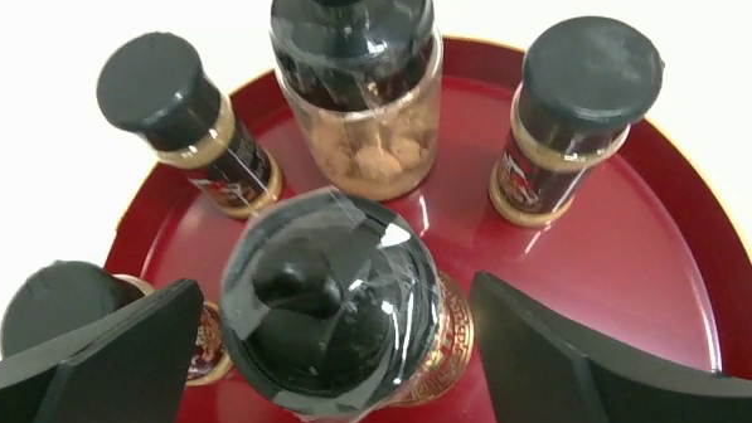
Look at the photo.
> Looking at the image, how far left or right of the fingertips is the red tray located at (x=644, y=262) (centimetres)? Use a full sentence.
Laterally, the red tray located at (x=644, y=262) lies away from the gripper tips by 14.2 cm right.
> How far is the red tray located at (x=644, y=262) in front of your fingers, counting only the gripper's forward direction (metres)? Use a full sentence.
The forward offset of the red tray located at (x=644, y=262) from the gripper's fingertips along the approach axis is 0.051 m.
